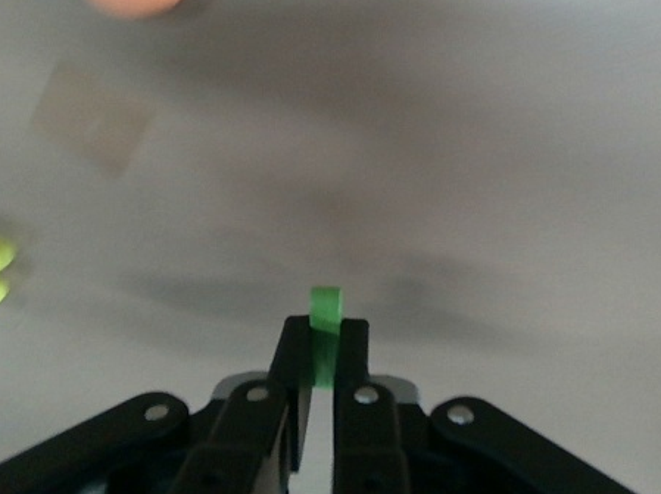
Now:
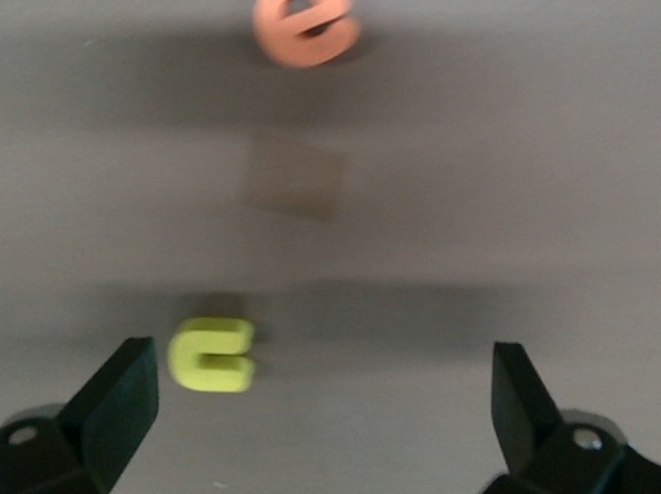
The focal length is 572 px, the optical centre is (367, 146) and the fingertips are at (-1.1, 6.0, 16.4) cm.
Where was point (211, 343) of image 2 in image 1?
out of view
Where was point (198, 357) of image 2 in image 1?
out of view
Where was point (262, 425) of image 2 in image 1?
[3, 353]
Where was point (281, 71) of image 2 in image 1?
[93, 13]
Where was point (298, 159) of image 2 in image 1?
[97, 106]
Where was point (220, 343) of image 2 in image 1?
out of view
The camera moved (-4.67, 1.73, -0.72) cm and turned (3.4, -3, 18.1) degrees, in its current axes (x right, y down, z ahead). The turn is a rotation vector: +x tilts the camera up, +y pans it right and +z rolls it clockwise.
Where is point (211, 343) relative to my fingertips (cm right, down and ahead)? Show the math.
Match in image 1: out of view, so can't triangulate
Estimated depth ≈ 18.4 cm
Right of the camera = (x - centre x) · depth / focal length = (211 - 367) · 18.4 / 572 = -5.0 cm
Down from the camera = (y - centre y) · depth / focal length = (343 - 146) · 18.4 / 572 = 6.3 cm
From the fingertips = (right, down, depth) - fingertips = (-5.0, 6.3, 18.4) - (-1.1, 6.0, 16.4) = (-3.9, 0.3, 2.0) cm
If I closed now, would that point be between the fingertips? no
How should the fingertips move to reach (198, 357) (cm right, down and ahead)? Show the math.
Match in image 1: out of view, so can't triangulate
Estimated depth ≈ 18.7 cm
Right of the camera = (x - centre x) · depth / focal length = (198 - 367) · 18.7 / 572 = -5.5 cm
Down from the camera = (y - centre y) · depth / focal length = (357 - 146) · 18.7 / 572 = 6.9 cm
From the fingertips = (right, down, depth) - fingertips = (-5.5, 6.9, 18.7) - (-1.1, 6.0, 16.4) = (-4.4, 0.9, 2.3) cm
If I closed now, would that point be between the fingertips? no
